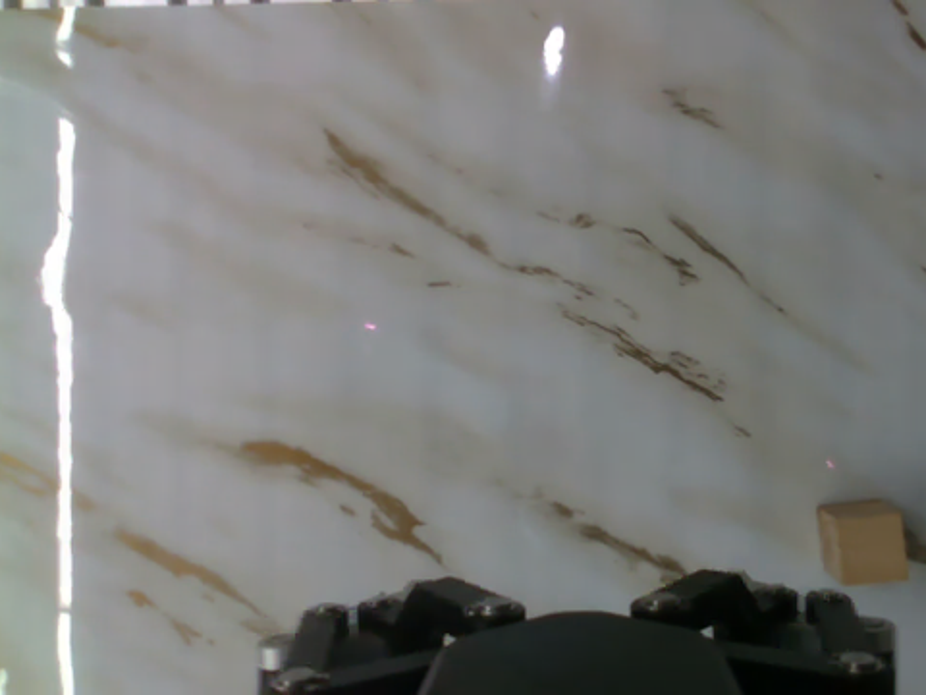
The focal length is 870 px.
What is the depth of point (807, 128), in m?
0.42
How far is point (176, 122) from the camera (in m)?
0.42
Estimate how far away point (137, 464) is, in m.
0.42
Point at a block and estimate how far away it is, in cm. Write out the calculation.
Pixel: (861, 524)
Edge pixels: (858, 503), (867, 583)
Size in pixels = √((867 − 858)² + (583 − 503)²) = 81 px
Actual size ≈ 3.6 cm
Depth = focal length × actual size ÷ size in pixels = 870 × 3.6 ÷ 81 = 38.7 cm
